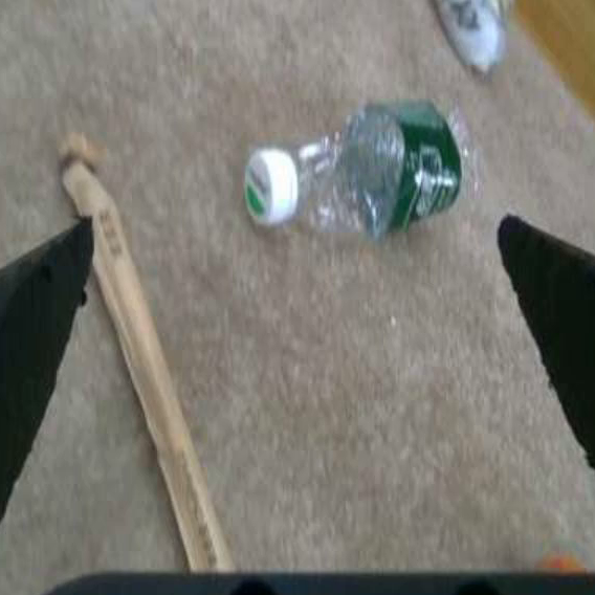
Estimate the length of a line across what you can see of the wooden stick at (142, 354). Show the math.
Actual size: about 1.8 cm
Endpoints: (124, 360), (161, 348)
Apparent size = sqrt((161 - 124)^2 + (360 - 348)^2) = 39 px
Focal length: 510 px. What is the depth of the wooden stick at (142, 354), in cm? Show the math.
Depth = focal length * actual size / apparent size = 510 * 1.8 / 39 = 23.5 cm
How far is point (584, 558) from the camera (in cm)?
34.1
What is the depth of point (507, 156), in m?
0.496
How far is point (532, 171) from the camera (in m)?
0.510
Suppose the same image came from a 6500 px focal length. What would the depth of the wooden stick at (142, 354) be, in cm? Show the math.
Depth = focal length * actual size / apparent size = 6500 * 1.8 / 39 = 300.0 cm
